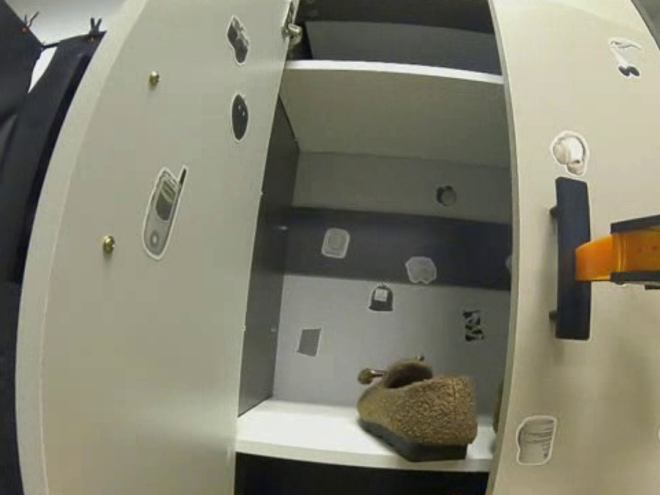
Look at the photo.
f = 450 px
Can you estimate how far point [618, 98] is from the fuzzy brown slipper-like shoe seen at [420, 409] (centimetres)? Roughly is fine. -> 43 centimetres
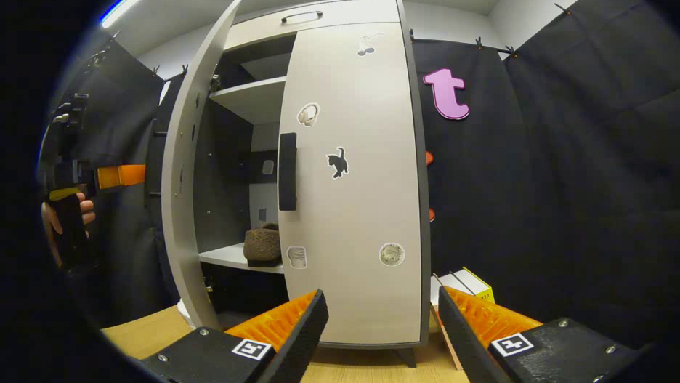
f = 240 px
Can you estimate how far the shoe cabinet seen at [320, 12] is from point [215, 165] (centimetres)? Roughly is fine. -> 55 centimetres
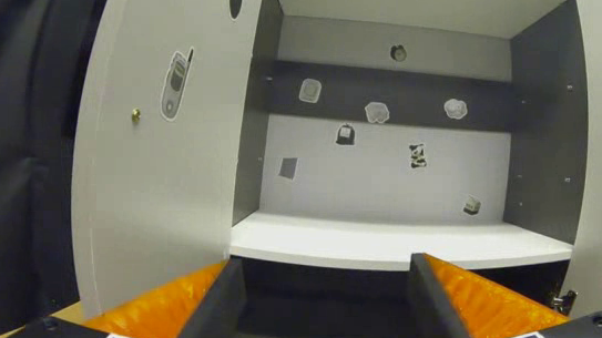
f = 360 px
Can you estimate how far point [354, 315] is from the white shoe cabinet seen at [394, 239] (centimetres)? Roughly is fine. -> 20 centimetres
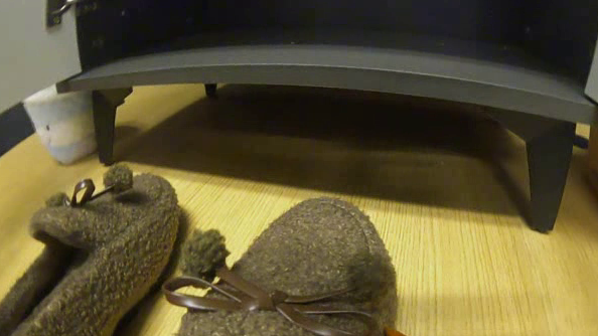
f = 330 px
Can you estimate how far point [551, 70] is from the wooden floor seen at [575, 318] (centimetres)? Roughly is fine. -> 23 centimetres
